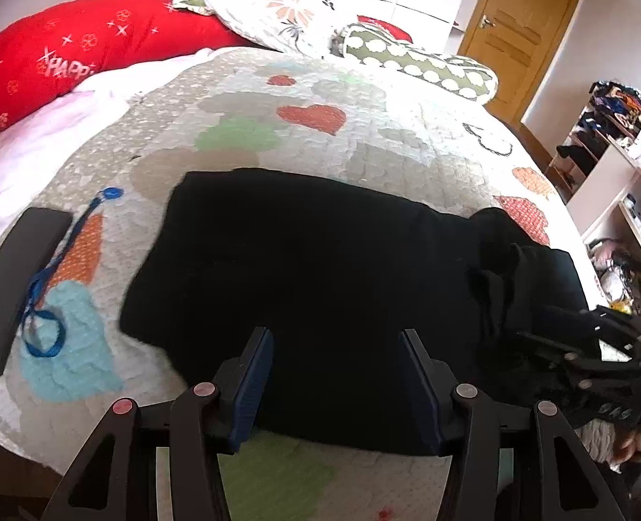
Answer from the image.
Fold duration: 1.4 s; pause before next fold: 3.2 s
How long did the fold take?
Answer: The fold took 1.4 s.
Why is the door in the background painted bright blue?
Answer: It isn't blue; it's wood-brown
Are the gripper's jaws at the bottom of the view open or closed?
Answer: The gripper's jaws are open.
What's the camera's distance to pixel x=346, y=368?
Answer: 14.2 cm
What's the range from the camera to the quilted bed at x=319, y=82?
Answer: 41.2 cm
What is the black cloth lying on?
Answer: The patterned quilt on the bed
